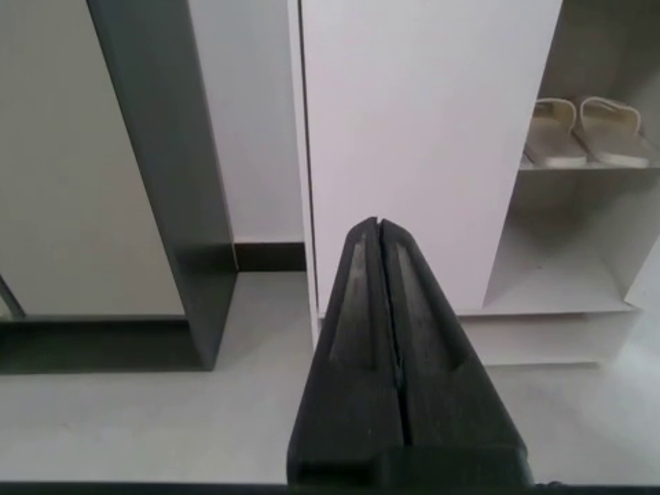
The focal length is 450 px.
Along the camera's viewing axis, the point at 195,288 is 67.8 cm out.
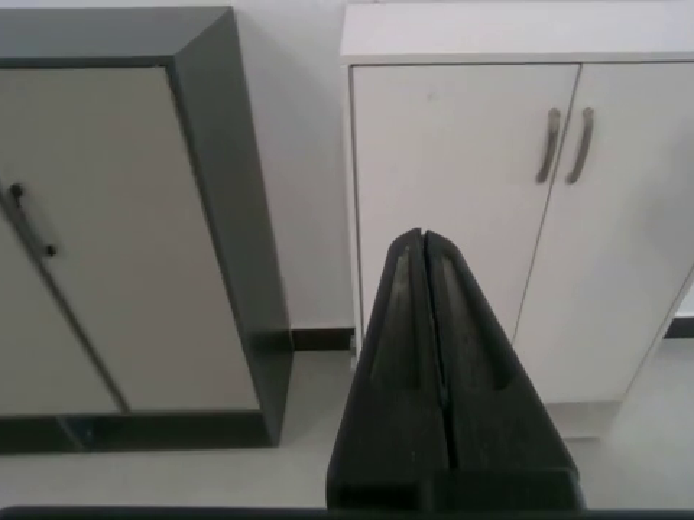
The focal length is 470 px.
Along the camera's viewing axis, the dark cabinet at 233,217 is 69.2 cm out.
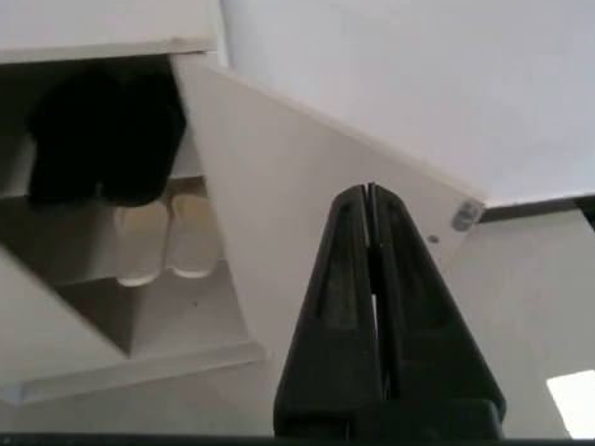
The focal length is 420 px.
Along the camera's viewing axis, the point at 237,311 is 98.9 cm out.
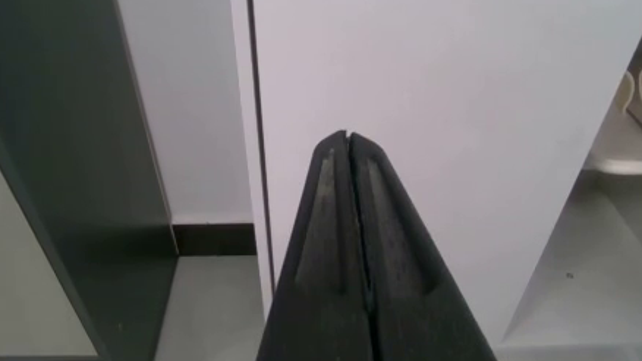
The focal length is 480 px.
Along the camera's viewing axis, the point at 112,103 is 52.2 cm out.
